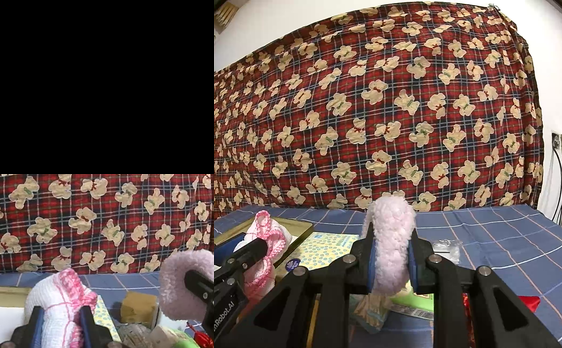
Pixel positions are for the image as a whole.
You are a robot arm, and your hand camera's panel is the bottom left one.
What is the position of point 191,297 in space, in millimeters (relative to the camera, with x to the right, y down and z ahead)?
(83, 33, 161)

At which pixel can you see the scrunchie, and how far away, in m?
(184, 288), 0.171 m

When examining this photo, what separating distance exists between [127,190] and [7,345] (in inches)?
19.77

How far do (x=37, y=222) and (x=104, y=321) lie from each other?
32.8 centimetres

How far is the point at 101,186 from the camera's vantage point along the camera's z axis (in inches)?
18.40

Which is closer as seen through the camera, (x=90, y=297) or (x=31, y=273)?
(x=90, y=297)

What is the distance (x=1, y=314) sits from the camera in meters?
0.264

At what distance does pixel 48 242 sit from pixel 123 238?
22.1 cm

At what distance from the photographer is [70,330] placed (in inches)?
3.87

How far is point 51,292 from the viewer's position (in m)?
0.121

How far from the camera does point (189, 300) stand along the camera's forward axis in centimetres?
16.2

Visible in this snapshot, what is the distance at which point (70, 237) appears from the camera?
0.484 metres

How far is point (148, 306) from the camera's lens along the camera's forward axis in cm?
30.2

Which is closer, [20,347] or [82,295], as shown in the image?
[20,347]

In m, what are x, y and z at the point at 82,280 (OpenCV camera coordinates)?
(-0.064, 0.052, 0.479)

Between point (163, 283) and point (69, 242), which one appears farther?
point (69, 242)

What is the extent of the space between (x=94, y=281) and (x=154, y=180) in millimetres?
365

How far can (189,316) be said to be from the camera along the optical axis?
15.9 centimetres
